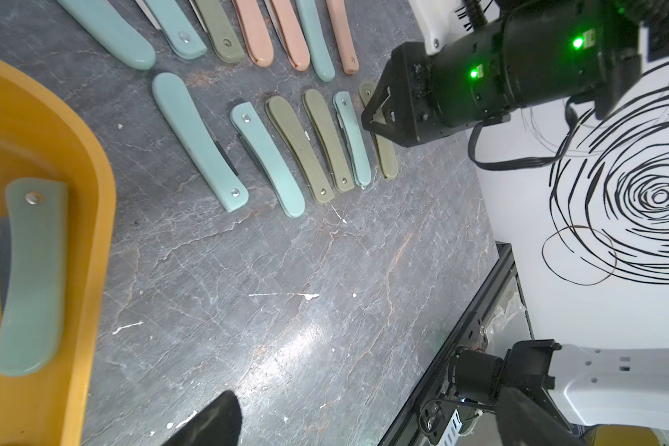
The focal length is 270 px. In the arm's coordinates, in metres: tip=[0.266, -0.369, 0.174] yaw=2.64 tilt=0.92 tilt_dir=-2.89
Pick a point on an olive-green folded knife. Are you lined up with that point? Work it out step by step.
Olive-green folded knife: at (386, 162)
Going straight down, the gripper lands at: (222, 333)
Error right in the picture ~ 0.178 m
Error up in the picture ~ 0.175 m
Picture right, in the arm's axes = (cos(yaw), sin(yaw)) = (cos(2.64), sin(2.64)) = (-0.877, 0.481)
Picture up, in the arm's axes = (-sin(yaw), cos(yaw)) = (-0.481, -0.877)
Move = error right * picture right + error up * picture up = 0.178 * (-0.877, 0.481) + 0.175 * (-0.481, -0.877) = (-0.240, -0.068) m
New position = tip + move = (0.266, -0.369) + (-0.240, -0.068) = (0.026, -0.437) m
Distance to move = sqrt((-0.240)**2 + (-0.068)**2) = 0.249 m
Lined up (within 0.02 m)? 0.249 >= 0.02, so no
